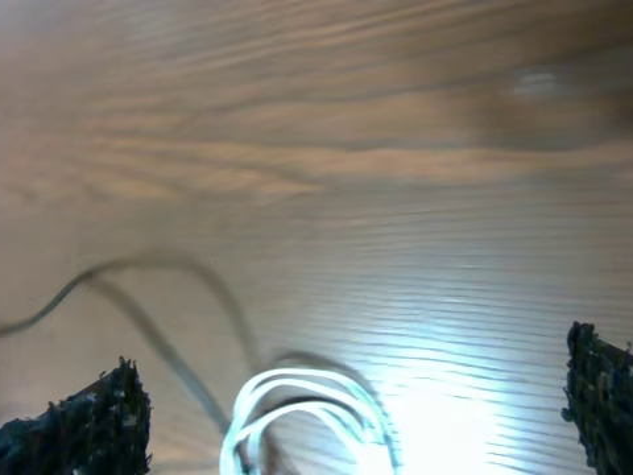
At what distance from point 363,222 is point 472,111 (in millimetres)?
76

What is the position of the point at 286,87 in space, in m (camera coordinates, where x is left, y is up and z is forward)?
(0.016, 0.085, 0.242)

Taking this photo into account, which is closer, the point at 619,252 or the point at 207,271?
the point at 619,252

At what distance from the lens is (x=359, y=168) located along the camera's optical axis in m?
0.22

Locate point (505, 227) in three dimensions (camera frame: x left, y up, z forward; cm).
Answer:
(-8.7, 0.5, 19.1)

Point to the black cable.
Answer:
[61, 296]

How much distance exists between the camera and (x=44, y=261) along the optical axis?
1.207ft

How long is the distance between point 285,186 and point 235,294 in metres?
0.08

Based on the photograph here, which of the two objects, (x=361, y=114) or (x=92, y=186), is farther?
(x=92, y=186)

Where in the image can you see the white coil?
(306, 409)

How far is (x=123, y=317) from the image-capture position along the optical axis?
12.74 inches

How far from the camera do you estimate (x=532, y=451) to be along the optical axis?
0.19 metres

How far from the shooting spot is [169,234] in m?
0.29

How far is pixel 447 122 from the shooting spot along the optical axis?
200 mm

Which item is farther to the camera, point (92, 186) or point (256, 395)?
point (92, 186)

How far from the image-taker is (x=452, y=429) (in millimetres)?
209

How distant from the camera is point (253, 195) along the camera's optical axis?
0.849 ft

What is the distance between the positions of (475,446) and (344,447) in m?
0.07

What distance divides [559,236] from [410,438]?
0.13m
